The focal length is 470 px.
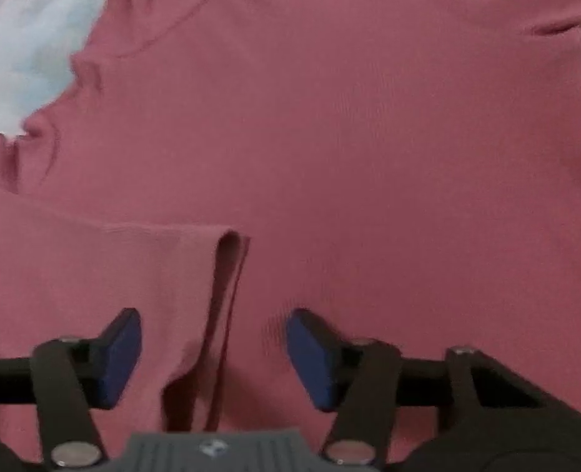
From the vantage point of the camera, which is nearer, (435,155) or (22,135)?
(435,155)

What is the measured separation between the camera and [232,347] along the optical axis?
18.5 centimetres

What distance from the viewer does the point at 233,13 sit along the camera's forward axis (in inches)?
10.25

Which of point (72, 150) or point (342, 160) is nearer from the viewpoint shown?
point (342, 160)

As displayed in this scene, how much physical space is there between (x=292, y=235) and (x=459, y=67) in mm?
98

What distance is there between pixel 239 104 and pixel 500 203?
14.3 centimetres

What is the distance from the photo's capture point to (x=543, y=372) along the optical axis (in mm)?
129

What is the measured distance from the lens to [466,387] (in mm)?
81

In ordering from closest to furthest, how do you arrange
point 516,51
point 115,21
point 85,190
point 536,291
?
point 536,291 < point 516,51 < point 85,190 < point 115,21

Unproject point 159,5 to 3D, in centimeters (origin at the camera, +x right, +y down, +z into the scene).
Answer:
(-9.0, -16.6, 30.0)

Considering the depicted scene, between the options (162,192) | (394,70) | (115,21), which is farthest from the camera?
(115,21)

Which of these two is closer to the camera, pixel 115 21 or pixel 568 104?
pixel 568 104

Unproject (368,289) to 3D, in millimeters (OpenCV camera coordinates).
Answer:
(28, 19, 164)

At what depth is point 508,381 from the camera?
81 millimetres

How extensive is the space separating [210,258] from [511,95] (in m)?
0.141

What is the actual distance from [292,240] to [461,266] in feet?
0.224

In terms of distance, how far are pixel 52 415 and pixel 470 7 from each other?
214 mm

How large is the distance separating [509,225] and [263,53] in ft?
0.518

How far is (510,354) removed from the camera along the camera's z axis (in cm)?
13.5

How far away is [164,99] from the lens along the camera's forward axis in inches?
10.72

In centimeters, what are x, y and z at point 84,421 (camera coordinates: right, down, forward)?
(-3.0, 2.9, 6.3)

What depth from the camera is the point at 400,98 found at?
187 millimetres

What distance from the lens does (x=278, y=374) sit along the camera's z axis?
0.171m
